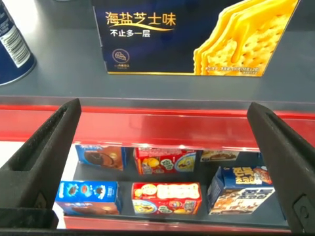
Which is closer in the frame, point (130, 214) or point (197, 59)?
point (197, 59)

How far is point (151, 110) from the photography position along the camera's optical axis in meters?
0.18

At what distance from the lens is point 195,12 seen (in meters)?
0.16

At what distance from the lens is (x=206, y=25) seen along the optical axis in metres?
0.17

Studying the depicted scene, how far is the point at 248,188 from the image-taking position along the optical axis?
15.40 inches

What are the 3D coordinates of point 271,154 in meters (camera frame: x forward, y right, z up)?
(0.104, 0.054, -0.017)

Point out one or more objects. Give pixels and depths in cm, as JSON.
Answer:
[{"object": "dark blue cracker box", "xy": [192, 36], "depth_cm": 17.9}]

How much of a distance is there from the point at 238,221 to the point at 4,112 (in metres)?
0.49

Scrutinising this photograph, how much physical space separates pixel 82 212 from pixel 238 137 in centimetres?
40.3

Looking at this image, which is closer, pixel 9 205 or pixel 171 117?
pixel 9 205

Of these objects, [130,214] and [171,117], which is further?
[130,214]

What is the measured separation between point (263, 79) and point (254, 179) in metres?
0.25

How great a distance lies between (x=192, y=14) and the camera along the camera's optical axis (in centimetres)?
16.5

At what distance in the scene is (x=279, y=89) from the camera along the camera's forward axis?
0.20 metres

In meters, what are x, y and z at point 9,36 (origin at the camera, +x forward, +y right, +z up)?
(0.182, -0.130, 0.071)

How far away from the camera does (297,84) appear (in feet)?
0.67

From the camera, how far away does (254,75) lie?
210 mm

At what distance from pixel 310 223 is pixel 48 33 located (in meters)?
0.30
